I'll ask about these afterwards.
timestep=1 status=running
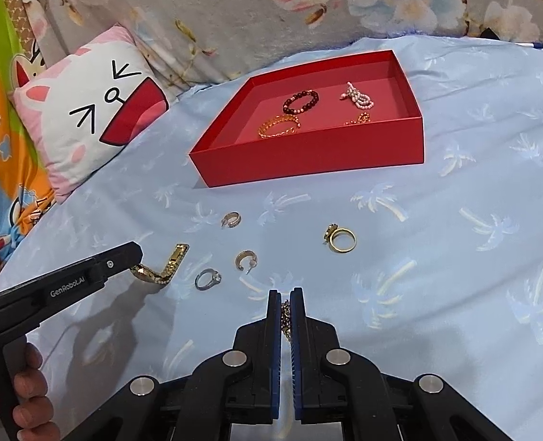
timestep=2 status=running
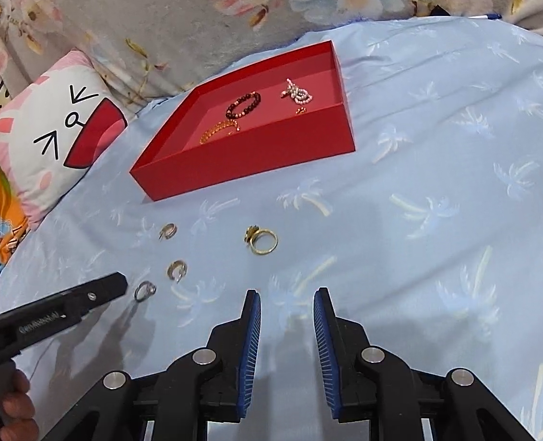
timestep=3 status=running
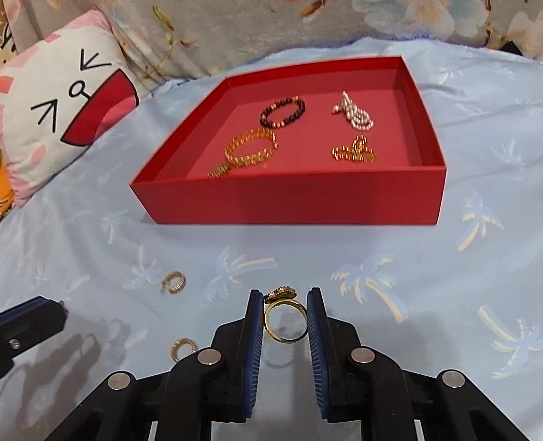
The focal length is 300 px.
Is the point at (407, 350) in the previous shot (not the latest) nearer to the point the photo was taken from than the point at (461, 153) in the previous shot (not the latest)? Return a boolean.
true

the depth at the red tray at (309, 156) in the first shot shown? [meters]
0.280

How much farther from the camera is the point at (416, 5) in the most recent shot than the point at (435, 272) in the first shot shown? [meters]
0.165

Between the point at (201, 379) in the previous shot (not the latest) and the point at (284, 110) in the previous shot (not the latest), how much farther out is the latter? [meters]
0.300

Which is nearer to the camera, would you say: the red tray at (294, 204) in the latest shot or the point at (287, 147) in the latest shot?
red tray at (294, 204) in the latest shot

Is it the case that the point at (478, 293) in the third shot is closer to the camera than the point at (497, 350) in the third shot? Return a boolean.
false

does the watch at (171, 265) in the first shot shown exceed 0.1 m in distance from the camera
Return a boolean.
true

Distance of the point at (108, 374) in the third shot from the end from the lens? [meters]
0.197

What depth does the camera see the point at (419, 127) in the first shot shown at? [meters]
0.226

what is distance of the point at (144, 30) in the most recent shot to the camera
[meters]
0.498

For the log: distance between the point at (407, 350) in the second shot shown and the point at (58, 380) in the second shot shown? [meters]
0.294

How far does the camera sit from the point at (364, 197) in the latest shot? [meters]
0.183

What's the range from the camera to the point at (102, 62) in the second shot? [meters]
0.604

